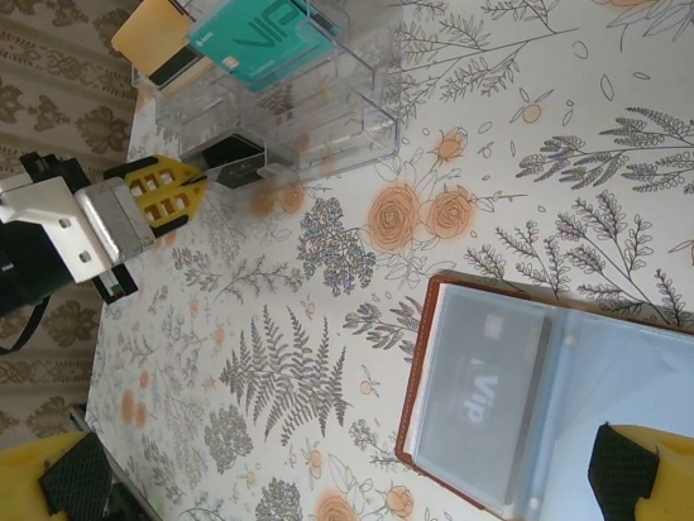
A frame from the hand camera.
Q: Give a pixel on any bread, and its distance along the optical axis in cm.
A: I don't see the bread anywhere in the frame.
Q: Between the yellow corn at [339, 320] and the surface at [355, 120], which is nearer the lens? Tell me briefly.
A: This image doesn't seem to have a yellow corn in it.
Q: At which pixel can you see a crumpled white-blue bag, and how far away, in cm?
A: I can't see the crumpled white-blue bag here.
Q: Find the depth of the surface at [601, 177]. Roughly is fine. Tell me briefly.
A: About 21 cm.
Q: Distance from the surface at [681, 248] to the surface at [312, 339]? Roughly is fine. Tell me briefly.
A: About 22 cm.
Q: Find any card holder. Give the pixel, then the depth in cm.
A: [569, 392], 20 cm
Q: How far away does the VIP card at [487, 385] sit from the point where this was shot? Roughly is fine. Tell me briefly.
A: Looks like 23 cm.
